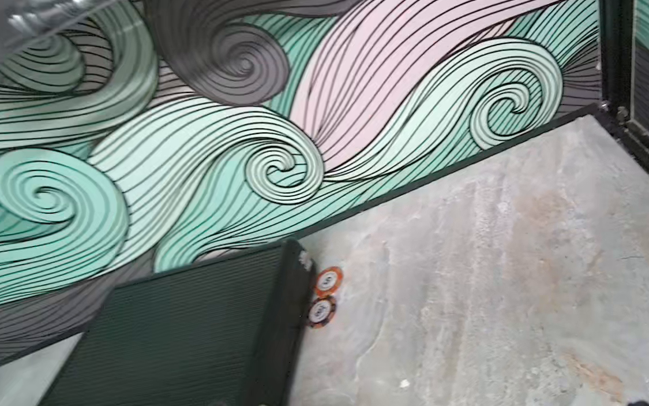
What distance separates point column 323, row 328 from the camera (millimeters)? 467mm.
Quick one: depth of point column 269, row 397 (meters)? 0.400m.
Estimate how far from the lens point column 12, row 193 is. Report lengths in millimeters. 628mm.
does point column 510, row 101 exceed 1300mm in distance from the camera No.
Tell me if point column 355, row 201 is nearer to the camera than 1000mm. Yes.
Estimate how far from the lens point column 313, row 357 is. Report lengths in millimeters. 447mm.
